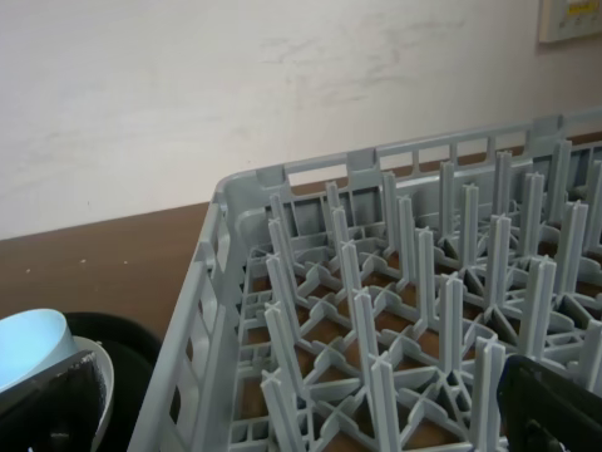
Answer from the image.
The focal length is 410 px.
Question: Say whether the arm needs to shift left or right to align with the blue cup. Return JSON.
Answer: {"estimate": "left"}

Question: fingertips to the blue cup, forward component along the approach axis only? Give it in millimeters. Return JSON.
Answer: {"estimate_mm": 153}

